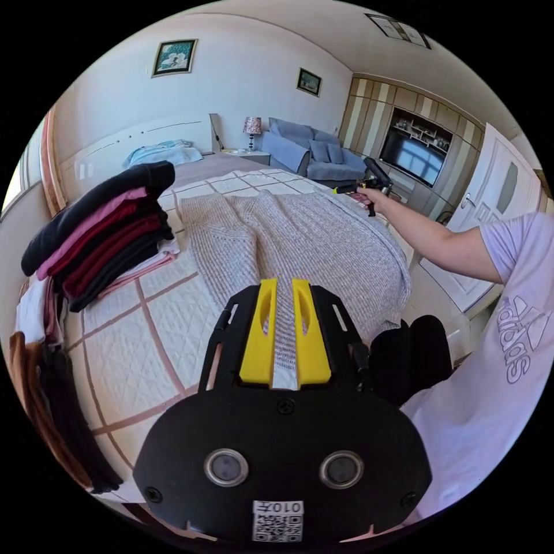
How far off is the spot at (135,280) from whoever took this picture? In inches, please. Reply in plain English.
The spot at (135,280) sits 11.9 inches from the camera.
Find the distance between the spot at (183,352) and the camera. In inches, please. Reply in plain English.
From the lens, the spot at (183,352) is about 8.9 inches away.
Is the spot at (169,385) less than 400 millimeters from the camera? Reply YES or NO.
YES
